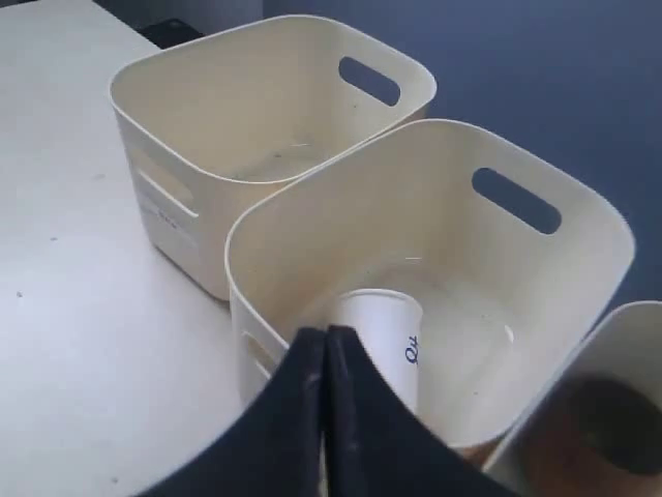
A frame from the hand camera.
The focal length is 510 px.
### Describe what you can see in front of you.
I see two cream-colored bins with handle slots on a pale surface, one with a white cup-like object inside, with a dark gripper in the foreground and part of another round-rimmed container at the right edge.

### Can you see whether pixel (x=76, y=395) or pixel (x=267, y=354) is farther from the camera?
pixel (x=76, y=395)

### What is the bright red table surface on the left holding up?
The surface is white, not red; it holds cream bins.

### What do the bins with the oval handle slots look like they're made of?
They appear to be made of smooth, molded plastic.

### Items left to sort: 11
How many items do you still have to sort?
I have 11 items left to sort.

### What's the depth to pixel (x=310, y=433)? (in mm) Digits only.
74

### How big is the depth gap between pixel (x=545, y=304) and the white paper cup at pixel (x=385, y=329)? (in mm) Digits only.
56

